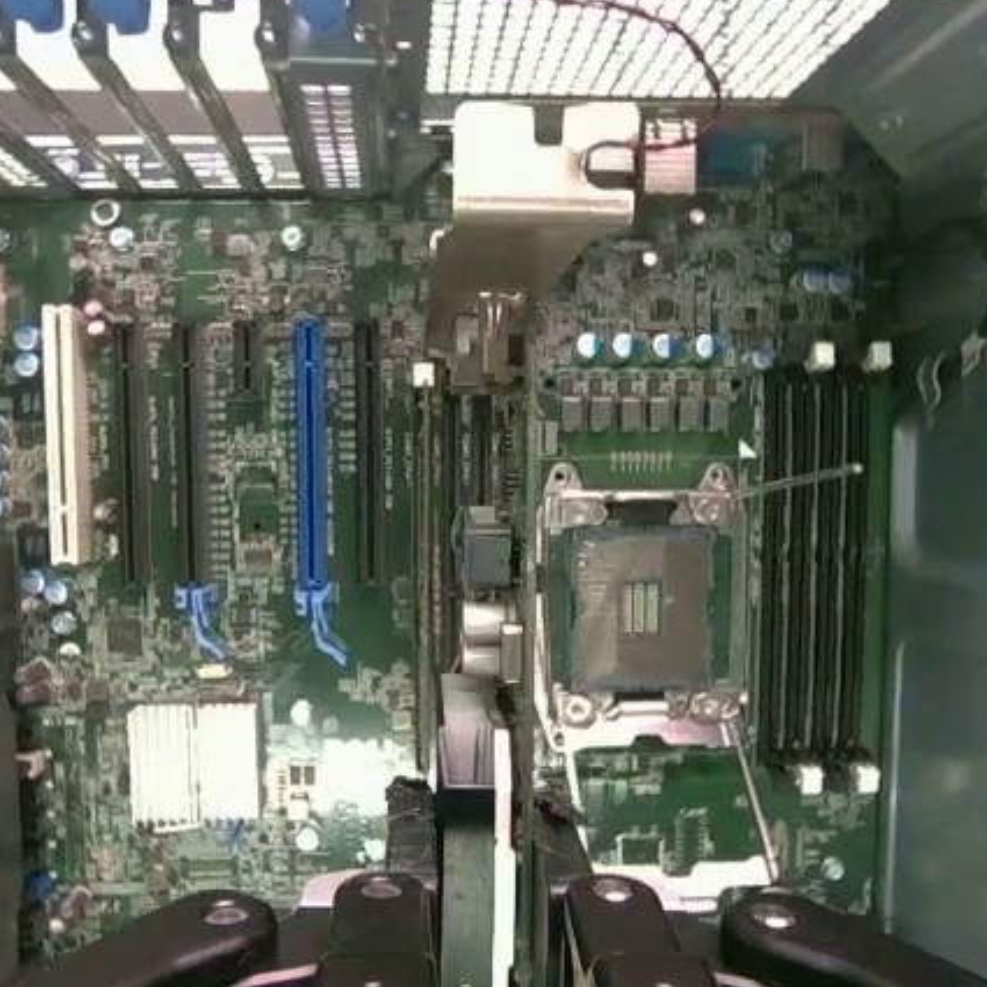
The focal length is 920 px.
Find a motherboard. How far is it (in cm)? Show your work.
Pixel: (235, 477)
Edge pixels: (18, 567), (883, 516)
Size in pixels = √((883 − 18)² + (567 − 516)²) = 867 px
Actual size ≈ 30.6 cm
Distance from the camera = focal length × actual size ÷ size in pixels = 920 × 30.6 ÷ 867 = 32.5 cm
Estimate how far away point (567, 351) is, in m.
0.320
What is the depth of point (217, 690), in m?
0.322
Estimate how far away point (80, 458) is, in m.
0.306
